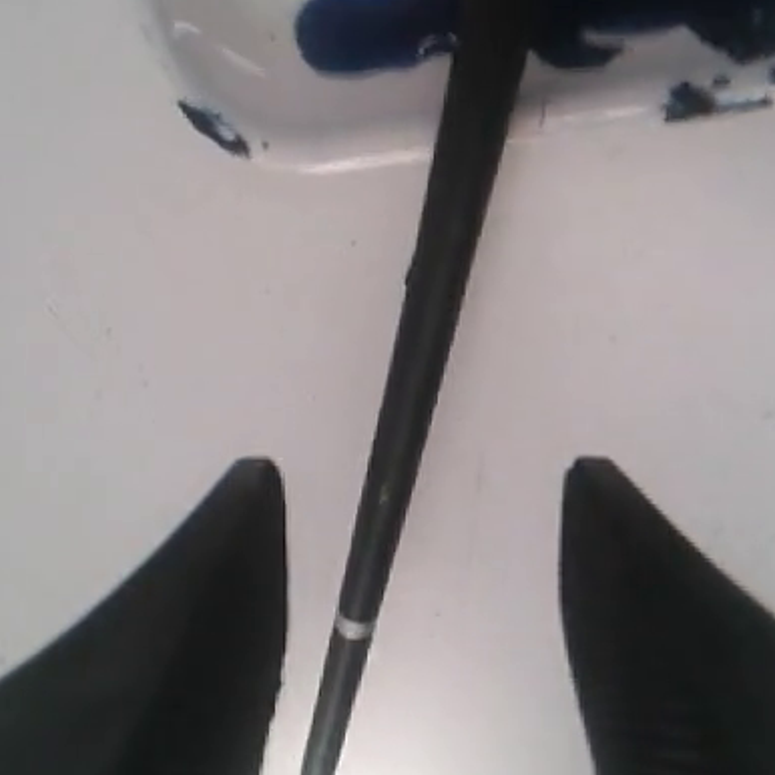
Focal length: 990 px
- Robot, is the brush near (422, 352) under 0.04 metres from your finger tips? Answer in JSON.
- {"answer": false}
